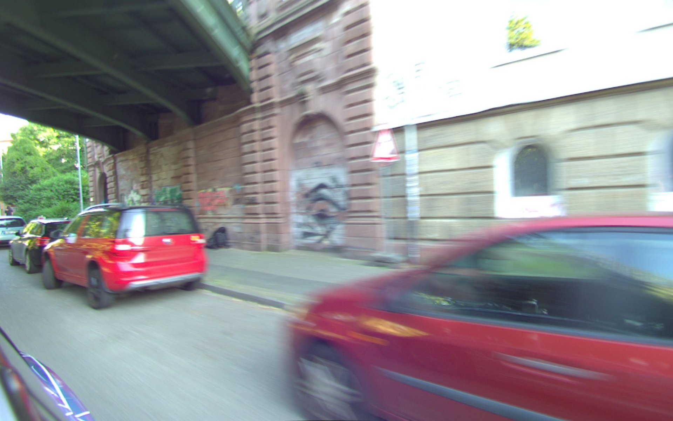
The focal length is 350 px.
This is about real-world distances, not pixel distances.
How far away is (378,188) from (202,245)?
3.89 metres

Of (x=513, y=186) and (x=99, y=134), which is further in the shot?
(x=99, y=134)

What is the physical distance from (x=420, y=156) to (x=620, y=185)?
10.9 ft

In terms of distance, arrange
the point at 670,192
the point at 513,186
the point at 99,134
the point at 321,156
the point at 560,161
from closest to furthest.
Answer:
1. the point at 670,192
2. the point at 560,161
3. the point at 513,186
4. the point at 321,156
5. the point at 99,134

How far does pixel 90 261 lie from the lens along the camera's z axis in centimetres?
565

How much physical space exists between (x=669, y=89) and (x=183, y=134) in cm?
1360

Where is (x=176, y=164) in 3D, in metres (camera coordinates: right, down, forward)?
(-6.35, -1.78, 14.31)

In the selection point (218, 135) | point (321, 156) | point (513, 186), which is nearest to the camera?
point (513, 186)

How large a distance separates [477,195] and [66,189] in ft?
113

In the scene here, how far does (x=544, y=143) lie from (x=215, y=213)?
398 inches

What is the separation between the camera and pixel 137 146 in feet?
62.0

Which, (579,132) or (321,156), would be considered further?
(321,156)

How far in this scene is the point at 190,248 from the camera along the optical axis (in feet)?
20.3

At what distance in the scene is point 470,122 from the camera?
22.0 ft

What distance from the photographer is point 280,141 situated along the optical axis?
10215 mm

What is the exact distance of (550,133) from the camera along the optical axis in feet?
19.4

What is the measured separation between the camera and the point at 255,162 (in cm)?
1065

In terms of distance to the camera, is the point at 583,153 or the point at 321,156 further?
the point at 321,156

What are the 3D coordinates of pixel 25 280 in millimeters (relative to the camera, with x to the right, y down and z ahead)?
(-7209, 1632, 8244)

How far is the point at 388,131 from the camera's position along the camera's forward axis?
719cm

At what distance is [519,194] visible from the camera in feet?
21.5

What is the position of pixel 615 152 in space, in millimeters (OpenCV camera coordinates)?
(4391, -857, 5408)

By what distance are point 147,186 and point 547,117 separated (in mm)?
15829
